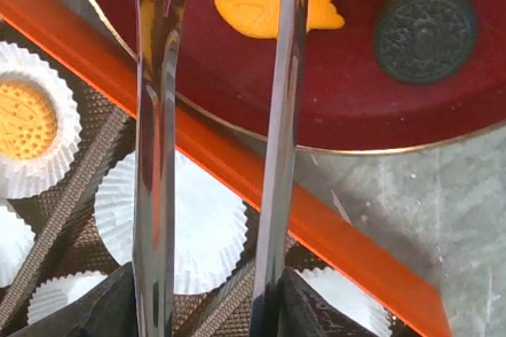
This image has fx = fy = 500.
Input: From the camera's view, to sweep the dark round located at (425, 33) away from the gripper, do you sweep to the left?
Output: No.
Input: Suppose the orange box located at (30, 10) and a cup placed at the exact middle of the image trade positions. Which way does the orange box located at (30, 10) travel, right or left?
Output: Right.
